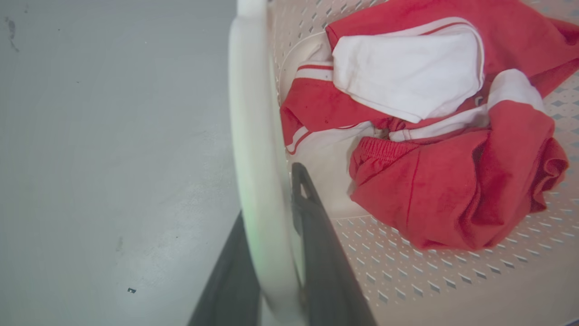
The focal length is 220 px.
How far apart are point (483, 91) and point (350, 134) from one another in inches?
4.91

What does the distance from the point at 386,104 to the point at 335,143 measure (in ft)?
0.201

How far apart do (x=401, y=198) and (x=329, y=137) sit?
0.088 metres

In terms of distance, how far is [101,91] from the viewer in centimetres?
24.5

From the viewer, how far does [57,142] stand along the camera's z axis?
246mm

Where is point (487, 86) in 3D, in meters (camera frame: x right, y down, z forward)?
(0.184, -0.064, 0.198)

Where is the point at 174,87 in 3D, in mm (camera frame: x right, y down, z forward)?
(-131, -78, 250)

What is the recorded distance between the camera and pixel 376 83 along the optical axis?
193 millimetres

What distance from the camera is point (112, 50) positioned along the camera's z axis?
0.239 metres

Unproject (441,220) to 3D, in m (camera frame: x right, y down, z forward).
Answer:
(0.119, 0.051, 0.170)

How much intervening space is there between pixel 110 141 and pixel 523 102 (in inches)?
15.50

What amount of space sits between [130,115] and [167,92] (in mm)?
50

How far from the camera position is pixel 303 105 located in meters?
0.208

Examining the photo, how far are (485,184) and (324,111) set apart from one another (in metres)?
0.143

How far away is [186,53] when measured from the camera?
0.805ft

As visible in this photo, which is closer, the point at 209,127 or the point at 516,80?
the point at 516,80

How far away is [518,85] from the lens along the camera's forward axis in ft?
0.555

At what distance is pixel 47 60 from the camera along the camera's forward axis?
236 mm

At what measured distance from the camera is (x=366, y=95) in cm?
19.5

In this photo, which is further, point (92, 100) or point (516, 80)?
point (92, 100)

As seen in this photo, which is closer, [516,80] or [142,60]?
[516,80]
